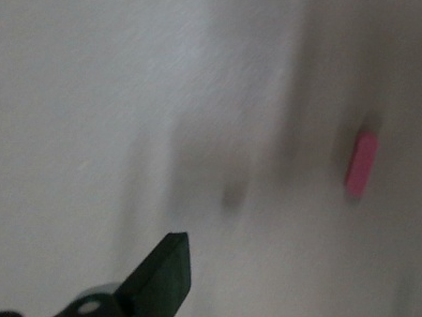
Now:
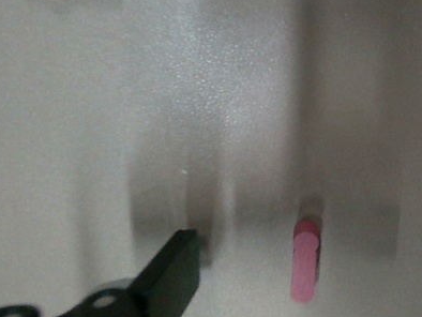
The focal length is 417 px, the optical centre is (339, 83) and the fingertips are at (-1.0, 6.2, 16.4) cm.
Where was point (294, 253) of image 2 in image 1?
[354, 156]
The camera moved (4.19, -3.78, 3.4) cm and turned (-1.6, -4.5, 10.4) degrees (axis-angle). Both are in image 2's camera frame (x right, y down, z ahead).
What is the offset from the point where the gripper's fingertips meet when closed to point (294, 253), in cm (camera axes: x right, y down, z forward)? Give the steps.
Same point in image 1: (354, 156)
Lens distortion: small
Without the rotation = (354, 156) rotated by (1.6, 4.5, -10.4) degrees = (399, 138)
Parallax in y = 138 - 253 = -115 px
Pixels from centre = 138 - 83 = 55 px
Depth = (focal length · move down - pixels from centre · move ahead) / parallax = (417 · (-3.78) - 55 · 3.4) / (-115) = (-1576.26 - 187) / (-115) = -1763.26 / (-115) = 15.3 cm
Right of the camera = (x - centre x) · depth / focal length = (294 - 339) · 15.3 / 417 = -1.7 cm
Down from the camera = (y - centre y) · depth / focal length = (253 - 83) · 15.3 / 417 = 6.2 cm
Offset = (right, down, depth) - fingertips = (-1.7, 6.2, 15.3) - (-1.0, 6.2, 16.4) = (-0.7, 0.0, -1.1) cm
Between the fingers? yes
